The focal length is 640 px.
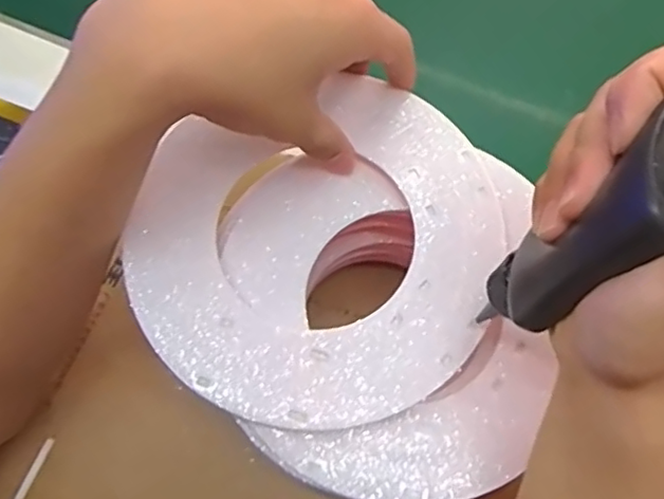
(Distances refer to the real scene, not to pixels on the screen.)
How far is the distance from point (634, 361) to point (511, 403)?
0.463 feet

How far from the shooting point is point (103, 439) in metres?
0.407

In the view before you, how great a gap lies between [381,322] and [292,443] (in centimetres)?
7.2

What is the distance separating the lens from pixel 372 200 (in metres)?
0.349

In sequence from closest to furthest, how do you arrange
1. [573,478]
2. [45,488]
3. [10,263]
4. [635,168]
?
[635,168]
[573,478]
[10,263]
[45,488]

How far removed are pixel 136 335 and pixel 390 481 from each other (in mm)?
204

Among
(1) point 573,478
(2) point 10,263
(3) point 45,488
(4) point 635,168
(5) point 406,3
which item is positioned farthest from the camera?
(5) point 406,3

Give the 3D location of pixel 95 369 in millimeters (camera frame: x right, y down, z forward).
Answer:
(-154, 78, 420)

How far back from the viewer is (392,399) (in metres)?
0.310

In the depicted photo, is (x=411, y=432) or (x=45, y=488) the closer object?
(x=411, y=432)

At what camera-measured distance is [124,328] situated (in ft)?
1.395

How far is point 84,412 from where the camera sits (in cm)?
41.2

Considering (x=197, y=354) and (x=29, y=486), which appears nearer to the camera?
(x=197, y=354)

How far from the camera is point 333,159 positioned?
342 mm

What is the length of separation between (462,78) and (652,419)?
550 millimetres

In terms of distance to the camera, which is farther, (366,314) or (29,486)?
(29,486)

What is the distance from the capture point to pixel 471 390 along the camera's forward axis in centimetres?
31.6

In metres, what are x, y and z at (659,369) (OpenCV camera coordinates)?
(0.095, 0.035, 0.187)

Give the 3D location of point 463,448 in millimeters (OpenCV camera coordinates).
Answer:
(63, 96, 309)

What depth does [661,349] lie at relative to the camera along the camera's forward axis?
0.179 metres

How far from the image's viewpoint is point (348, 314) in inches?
12.75

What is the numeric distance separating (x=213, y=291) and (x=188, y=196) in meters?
0.053

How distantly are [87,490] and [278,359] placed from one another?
0.179 m
